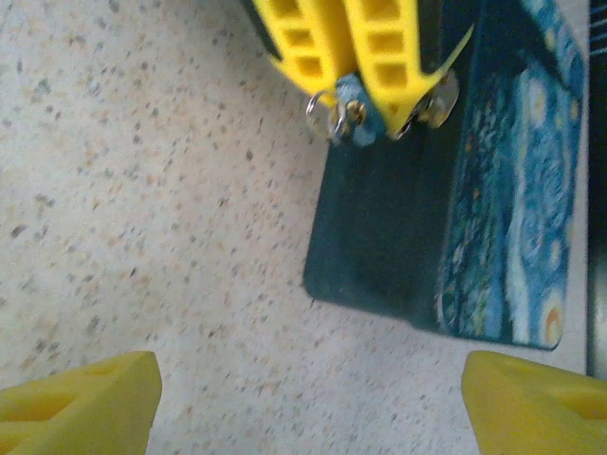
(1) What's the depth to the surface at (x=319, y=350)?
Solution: 7.4 inches
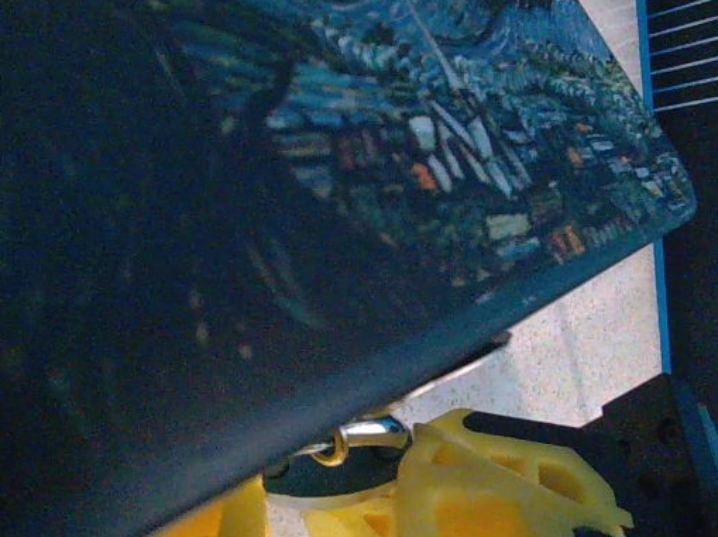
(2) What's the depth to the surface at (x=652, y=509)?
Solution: 5.2 inches
